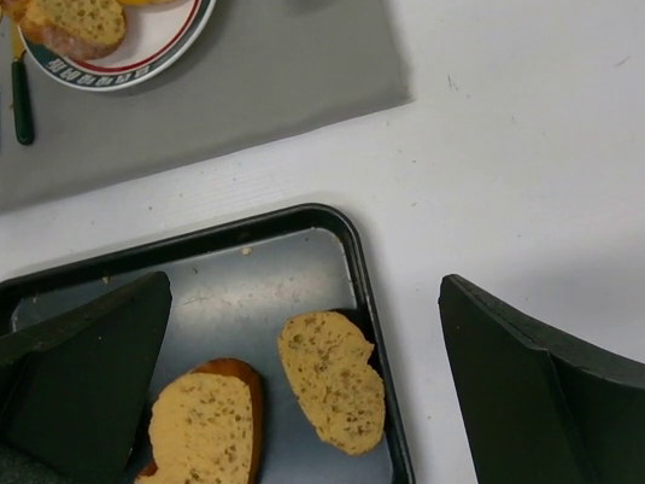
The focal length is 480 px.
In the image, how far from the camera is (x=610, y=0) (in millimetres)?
345

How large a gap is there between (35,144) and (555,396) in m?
0.47

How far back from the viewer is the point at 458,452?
1.128 feet

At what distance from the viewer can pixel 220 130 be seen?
0.39 metres

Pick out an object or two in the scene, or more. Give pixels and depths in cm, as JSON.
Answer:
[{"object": "plate", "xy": [154, 53], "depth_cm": 39.8}, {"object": "grey mat", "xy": [287, 59], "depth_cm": 38.1}]

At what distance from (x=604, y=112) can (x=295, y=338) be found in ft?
0.91

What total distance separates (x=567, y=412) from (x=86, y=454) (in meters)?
0.09

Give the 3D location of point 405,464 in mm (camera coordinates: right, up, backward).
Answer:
(57, -152, -329)

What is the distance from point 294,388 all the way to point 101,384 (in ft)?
0.80

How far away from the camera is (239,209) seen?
389 millimetres

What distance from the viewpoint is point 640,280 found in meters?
0.33

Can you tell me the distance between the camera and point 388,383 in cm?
33.4

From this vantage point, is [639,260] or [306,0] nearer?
[639,260]

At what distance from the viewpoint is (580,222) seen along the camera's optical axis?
1.112ft

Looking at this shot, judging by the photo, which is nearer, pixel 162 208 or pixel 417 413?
pixel 417 413

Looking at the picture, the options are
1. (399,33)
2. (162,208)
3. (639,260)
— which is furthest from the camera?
(162,208)

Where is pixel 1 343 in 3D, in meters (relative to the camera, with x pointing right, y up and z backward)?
(-0.062, -0.020, -0.091)

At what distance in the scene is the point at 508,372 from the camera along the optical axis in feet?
0.31
